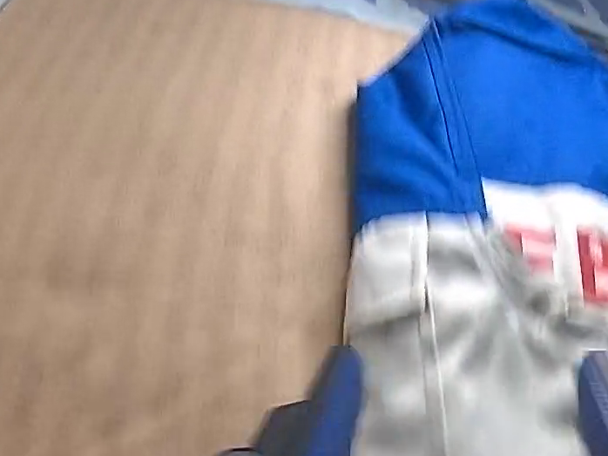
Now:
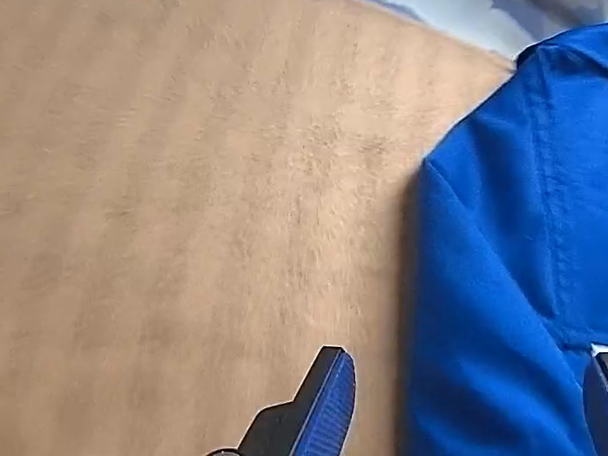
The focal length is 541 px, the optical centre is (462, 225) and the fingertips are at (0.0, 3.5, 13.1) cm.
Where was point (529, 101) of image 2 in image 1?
[427, 53]
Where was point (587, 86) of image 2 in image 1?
[472, 41]
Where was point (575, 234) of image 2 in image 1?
[470, 134]
